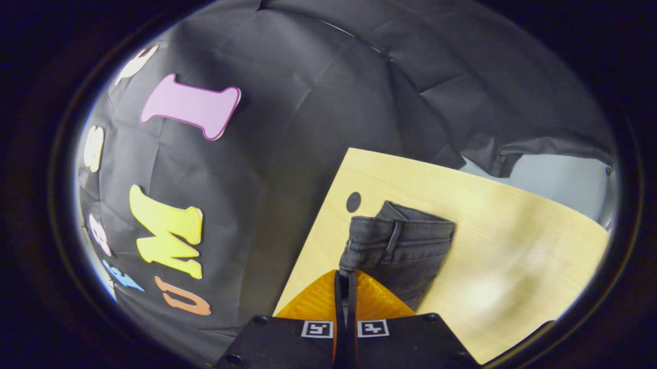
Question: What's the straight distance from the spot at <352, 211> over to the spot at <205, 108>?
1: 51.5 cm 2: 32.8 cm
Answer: 1

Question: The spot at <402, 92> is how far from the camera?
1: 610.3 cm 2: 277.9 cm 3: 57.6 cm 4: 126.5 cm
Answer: 3

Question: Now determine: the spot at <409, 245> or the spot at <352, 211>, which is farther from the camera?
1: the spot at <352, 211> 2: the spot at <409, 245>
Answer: 1

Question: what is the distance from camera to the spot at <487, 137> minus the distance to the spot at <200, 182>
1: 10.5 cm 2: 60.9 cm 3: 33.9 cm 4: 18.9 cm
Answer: 4

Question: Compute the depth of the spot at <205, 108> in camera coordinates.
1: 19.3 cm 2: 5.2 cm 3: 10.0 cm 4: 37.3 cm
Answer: 4

